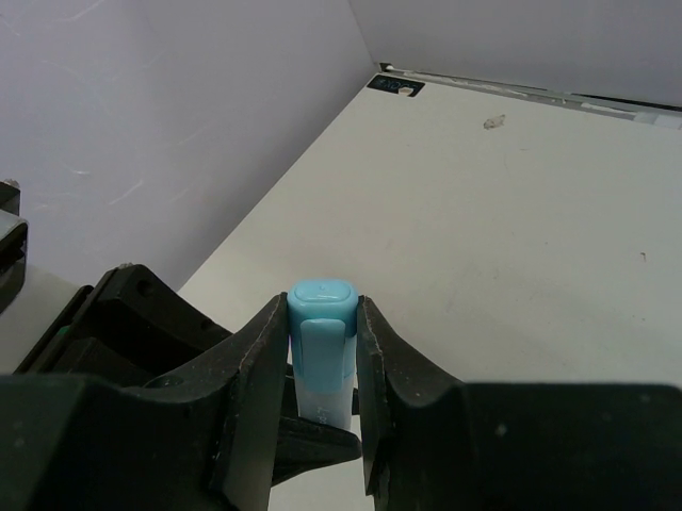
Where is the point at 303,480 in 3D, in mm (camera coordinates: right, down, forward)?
(-39, 226, 427)

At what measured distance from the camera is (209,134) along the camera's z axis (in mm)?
632

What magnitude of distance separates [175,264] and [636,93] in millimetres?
700

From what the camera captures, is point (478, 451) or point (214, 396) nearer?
point (478, 451)

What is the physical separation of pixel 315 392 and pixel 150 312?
0.074 m

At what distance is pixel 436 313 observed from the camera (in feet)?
1.528

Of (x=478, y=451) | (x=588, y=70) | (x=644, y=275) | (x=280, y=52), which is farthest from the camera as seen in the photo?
(x=280, y=52)

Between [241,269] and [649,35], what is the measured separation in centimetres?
57.9

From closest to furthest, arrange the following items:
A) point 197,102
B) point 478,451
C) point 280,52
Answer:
point 478,451, point 197,102, point 280,52

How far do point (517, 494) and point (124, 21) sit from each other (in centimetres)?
62.5

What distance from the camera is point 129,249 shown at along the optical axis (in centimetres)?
62.5

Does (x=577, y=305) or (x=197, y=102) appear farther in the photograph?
(x=197, y=102)

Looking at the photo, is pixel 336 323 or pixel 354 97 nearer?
pixel 336 323

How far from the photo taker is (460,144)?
0.581 meters

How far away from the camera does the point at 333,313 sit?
13.2 cm

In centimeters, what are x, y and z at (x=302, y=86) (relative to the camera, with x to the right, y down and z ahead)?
(-6.7, -29.7, 70.5)

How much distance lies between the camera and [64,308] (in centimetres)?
16.5

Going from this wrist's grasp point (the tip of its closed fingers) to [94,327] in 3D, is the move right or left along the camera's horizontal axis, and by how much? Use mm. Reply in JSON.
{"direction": "left", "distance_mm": 89}

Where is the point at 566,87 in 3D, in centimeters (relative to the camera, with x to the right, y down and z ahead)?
(31.2, -24.2, 57.4)

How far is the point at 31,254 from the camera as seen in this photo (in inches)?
21.21

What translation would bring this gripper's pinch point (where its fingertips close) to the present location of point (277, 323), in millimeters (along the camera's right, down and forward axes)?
(-12, 1, -31)

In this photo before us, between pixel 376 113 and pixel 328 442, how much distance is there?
61.1cm

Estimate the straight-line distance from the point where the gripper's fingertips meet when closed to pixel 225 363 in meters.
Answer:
0.065

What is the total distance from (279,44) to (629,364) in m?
0.623

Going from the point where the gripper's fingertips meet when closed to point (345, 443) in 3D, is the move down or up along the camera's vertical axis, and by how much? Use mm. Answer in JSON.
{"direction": "down", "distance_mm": 61}

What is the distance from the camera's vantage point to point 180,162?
0.620 metres

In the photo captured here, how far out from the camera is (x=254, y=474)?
0.083 m
